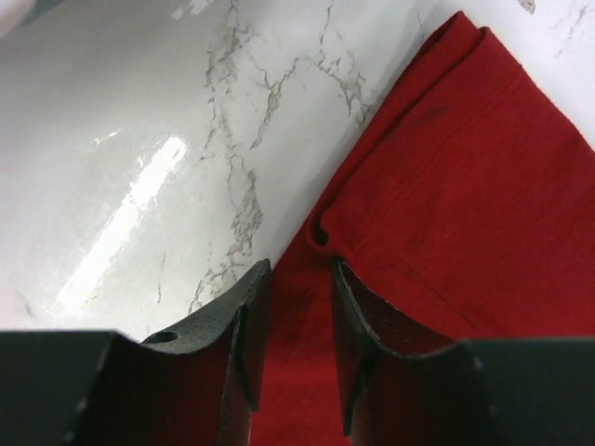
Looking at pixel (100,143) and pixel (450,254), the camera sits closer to pixel (100,143).
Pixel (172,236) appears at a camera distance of 5.7 inches.
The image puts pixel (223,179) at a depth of 5.6 inches.
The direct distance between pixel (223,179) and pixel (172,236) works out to 1.2 inches.
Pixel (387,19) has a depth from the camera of 5.5 inches.
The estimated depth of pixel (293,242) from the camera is 6.0 inches.
